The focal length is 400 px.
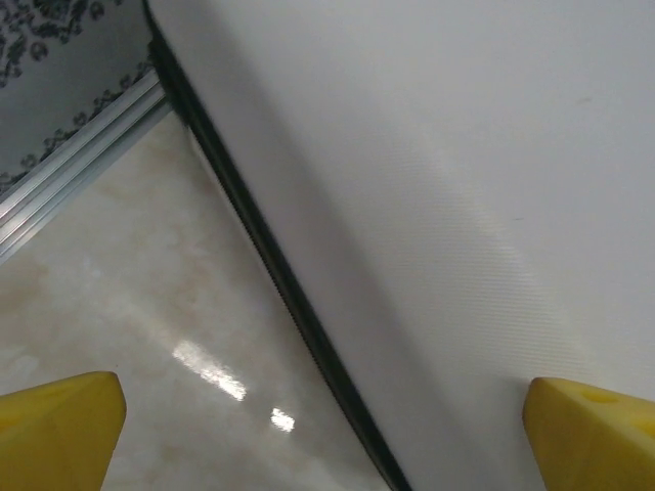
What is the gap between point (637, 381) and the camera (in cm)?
9.7

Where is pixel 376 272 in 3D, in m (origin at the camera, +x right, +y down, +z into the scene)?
(0.016, 0.007, 0.117)

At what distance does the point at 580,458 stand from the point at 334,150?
0.093 m

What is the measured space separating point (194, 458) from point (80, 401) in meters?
0.212

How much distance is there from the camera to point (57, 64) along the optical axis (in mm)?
319

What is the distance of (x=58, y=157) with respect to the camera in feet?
1.119

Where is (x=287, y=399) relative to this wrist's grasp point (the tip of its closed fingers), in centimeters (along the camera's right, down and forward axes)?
(-2.4, 7.1, 18.7)

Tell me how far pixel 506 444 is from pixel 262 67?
129mm

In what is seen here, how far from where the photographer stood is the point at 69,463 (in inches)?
2.97

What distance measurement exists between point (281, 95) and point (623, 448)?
0.386 feet

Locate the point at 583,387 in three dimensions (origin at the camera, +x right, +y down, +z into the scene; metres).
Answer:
(0.055, 0.029, 0.084)

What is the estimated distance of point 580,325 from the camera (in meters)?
0.100

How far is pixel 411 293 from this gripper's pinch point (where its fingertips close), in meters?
0.037

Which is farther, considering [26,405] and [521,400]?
[521,400]

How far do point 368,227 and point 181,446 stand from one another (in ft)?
0.732

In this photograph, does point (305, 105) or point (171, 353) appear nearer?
point (305, 105)

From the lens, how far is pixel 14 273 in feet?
0.928

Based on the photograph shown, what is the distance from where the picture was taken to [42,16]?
28.8 centimetres

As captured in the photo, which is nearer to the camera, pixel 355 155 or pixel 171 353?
pixel 355 155

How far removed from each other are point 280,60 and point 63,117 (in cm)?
31.6

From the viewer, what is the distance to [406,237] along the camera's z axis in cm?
11.1

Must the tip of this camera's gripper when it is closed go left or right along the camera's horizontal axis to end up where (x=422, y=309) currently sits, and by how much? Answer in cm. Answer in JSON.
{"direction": "right", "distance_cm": 2.7}

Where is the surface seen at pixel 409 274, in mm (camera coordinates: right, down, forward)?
(25, 7, 111)

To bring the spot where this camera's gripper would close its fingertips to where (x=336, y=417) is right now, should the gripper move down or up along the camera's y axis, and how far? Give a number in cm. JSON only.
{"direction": "down", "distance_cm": 8.4}

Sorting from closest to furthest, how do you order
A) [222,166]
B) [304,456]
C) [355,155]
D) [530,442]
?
1. [530,442]
2. [355,155]
3. [222,166]
4. [304,456]

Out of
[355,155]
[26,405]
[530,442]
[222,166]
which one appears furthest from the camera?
[222,166]

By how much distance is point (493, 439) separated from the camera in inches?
4.14
